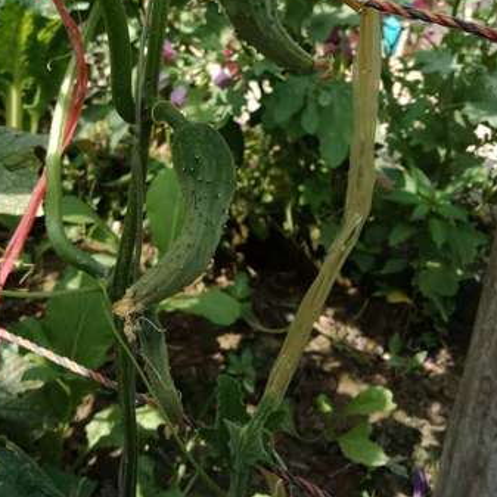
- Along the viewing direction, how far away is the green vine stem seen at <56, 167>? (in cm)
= 54
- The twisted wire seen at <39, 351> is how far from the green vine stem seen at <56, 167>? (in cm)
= 14
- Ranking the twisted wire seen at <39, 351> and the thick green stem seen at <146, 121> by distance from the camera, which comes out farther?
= twisted wire
